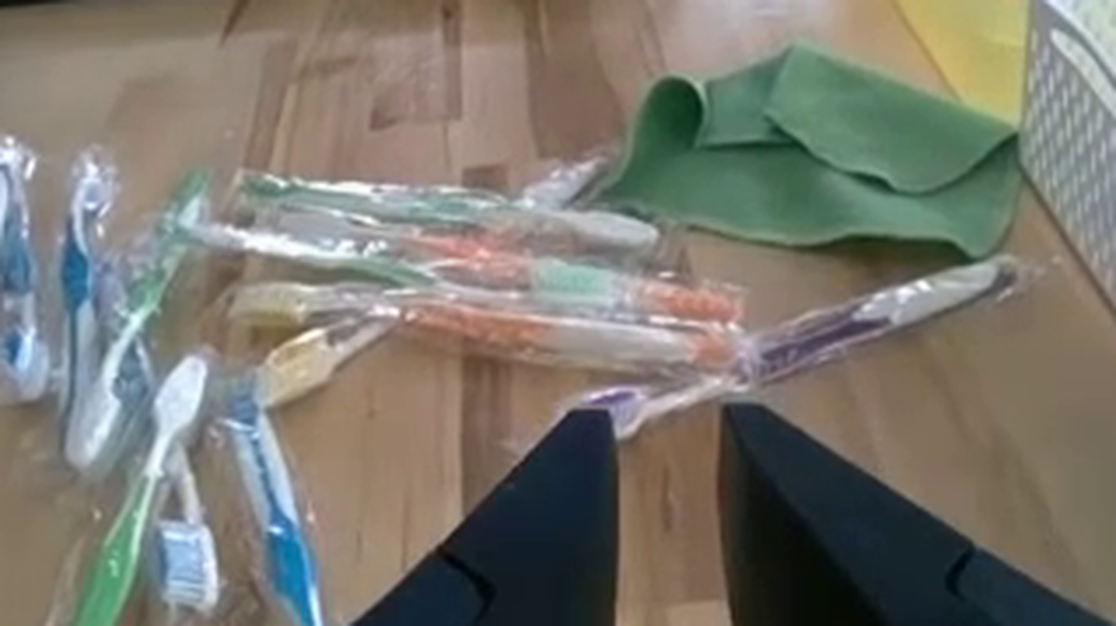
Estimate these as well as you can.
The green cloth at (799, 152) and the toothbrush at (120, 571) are 30.1 cm apart.
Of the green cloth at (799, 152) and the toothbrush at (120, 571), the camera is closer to the toothbrush.
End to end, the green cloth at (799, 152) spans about 15.6 cm.
